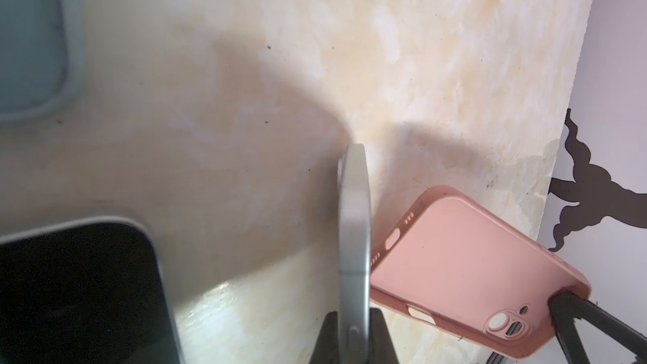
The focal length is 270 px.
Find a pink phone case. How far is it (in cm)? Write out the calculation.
Position in the image: (477, 280)
Endpoints: (443, 329), (511, 226)
Size in pixels = √((511 − 443)² + (329 − 226)²) = 123 px
Physical size ≈ 7.8 cm
Depth = focal length × physical size ÷ size in pixels = 270 × 7.8 ÷ 123 = 17.1 cm
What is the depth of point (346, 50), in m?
0.11
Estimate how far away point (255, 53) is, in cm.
8.9
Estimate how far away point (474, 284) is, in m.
0.17
